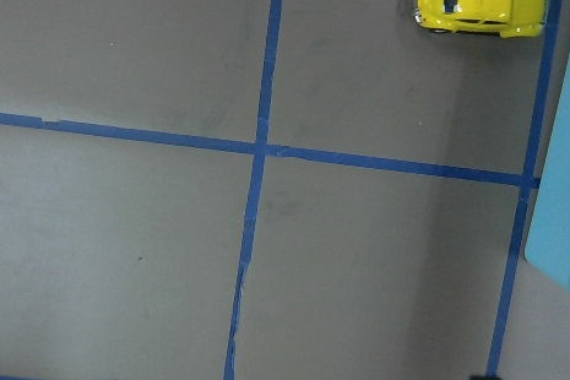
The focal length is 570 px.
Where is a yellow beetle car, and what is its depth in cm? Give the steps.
Pixel: (455, 1)
Opposite edges: (414, 0), (547, 9)
Size in the image = sqrt((547 - 414)**2 + (9 - 0)**2) = 133 px
Real size ~ 10.8 cm
Depth = focal length * real size / size in the image = 570 * 10.8 / 133 = 46.3 cm
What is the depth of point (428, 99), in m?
0.497
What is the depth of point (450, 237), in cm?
51.0
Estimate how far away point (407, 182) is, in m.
0.504
